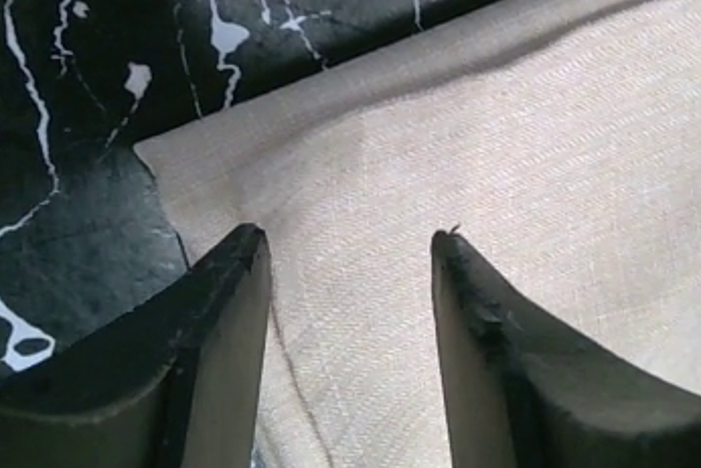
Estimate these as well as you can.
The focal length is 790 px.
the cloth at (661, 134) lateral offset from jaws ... Right by 0.084m.
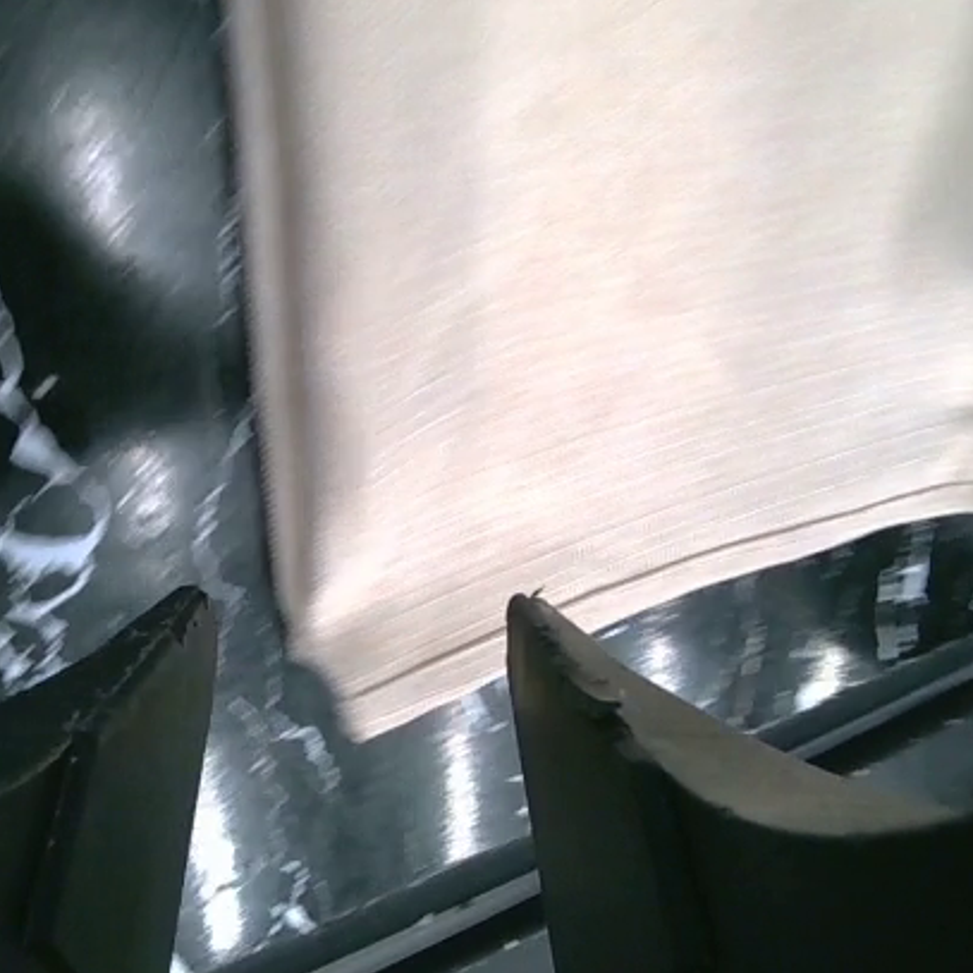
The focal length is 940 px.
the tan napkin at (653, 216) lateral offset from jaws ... Right by 0.064m.
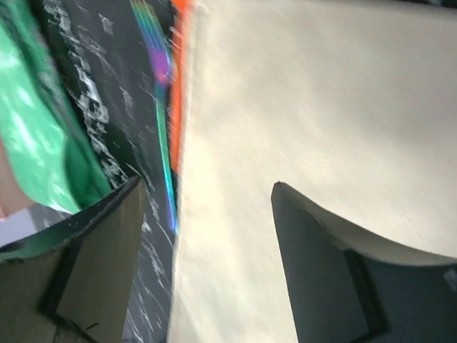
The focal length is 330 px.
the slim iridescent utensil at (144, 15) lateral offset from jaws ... Left by 0.046m.
